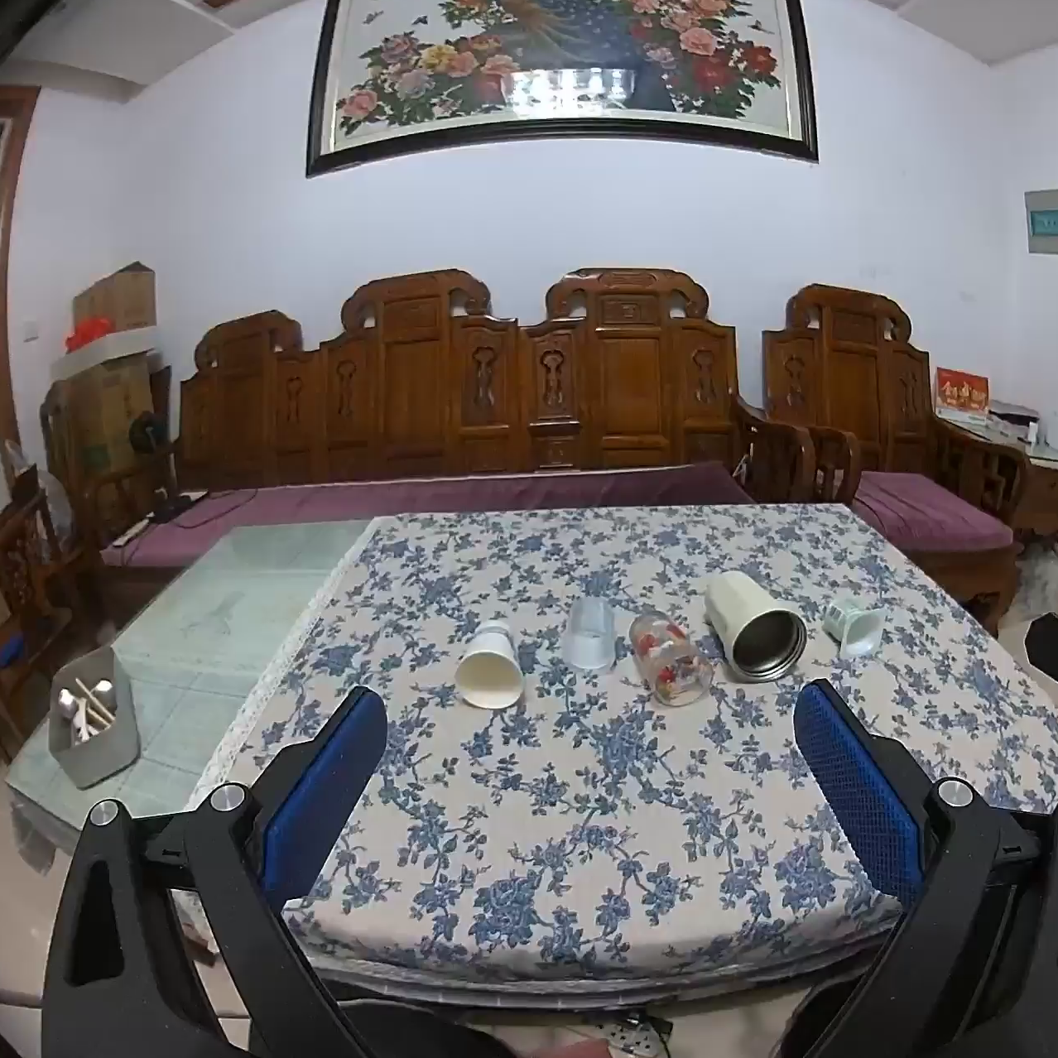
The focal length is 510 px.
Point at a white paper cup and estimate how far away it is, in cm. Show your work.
Location: (492, 666)
Edge pixels: (476, 634), (496, 709)
Apparent size = √((496 − 476)² + (709 − 634)²) = 78 px
True size ≈ 8.1 cm
Distance = focal length × true size ÷ apparent size = 510 × 8.1 ÷ 78 = 53.0 cm
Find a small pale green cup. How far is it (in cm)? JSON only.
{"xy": [854, 624], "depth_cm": 55.6}
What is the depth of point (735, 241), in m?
1.448
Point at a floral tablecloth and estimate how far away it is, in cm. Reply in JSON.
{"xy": [593, 810], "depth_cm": 38.6}
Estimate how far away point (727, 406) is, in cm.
158.6
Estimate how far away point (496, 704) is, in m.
0.500
